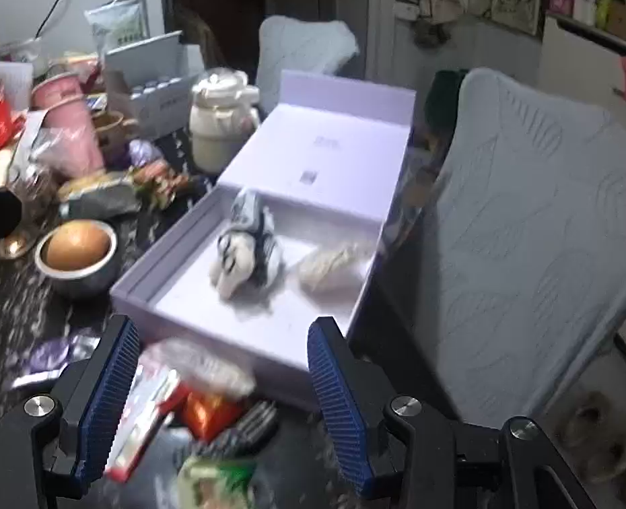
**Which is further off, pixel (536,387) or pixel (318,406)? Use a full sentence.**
Between pixel (536,387) and pixel (318,406), the one lying at greater depth is pixel (536,387).

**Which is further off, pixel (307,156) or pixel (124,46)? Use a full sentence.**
Between pixel (307,156) and pixel (124,46), the one lying at greater depth is pixel (124,46).

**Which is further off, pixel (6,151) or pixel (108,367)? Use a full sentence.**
Between pixel (6,151) and pixel (108,367), the one lying at greater depth is pixel (6,151).

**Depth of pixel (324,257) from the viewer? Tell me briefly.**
The picture puts pixel (324,257) at a depth of 442 mm.

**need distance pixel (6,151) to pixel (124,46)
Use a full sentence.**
Pixel (124,46) lies at a distance from pixel (6,151) of about 310 mm.

